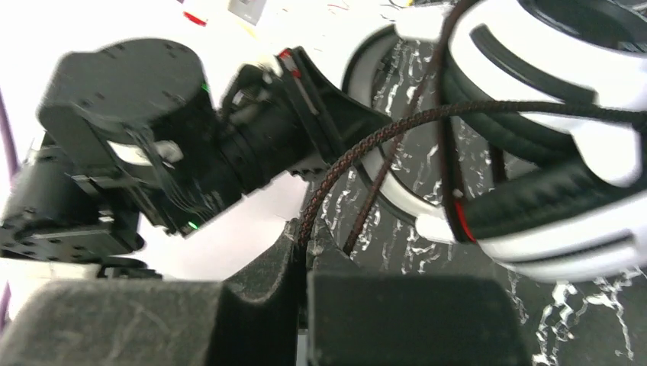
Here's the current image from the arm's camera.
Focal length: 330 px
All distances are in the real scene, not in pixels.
Query: Compute the norm of the vector from the point at (572, 225) to the point at (620, 133). Reply in plain English.
Result: 42 mm or so.
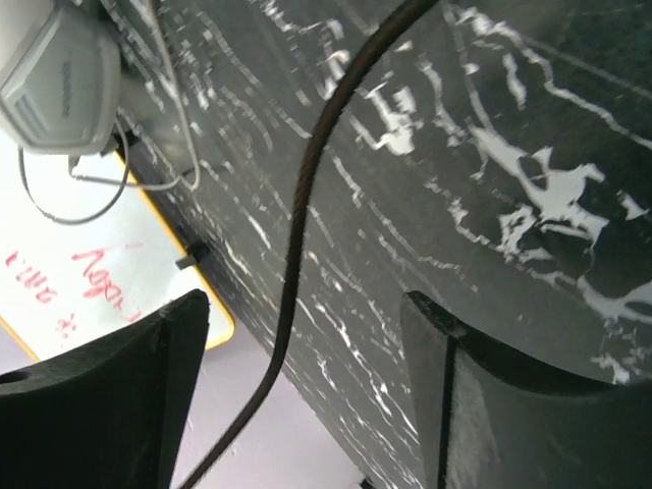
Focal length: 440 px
Query: Compute the norm of the vector from the point at (351, 274) to the point at (564, 131). Reply in plain English.
Result: 149 mm or so.
